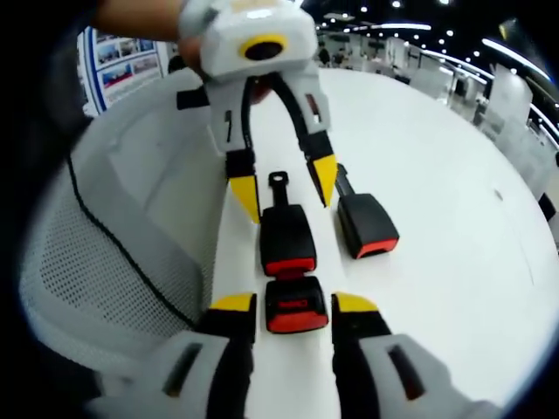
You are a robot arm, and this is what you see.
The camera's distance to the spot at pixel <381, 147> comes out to 31.5 cm.
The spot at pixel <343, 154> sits 30.0 cm from the camera.
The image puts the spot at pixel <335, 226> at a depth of 20.9 cm.
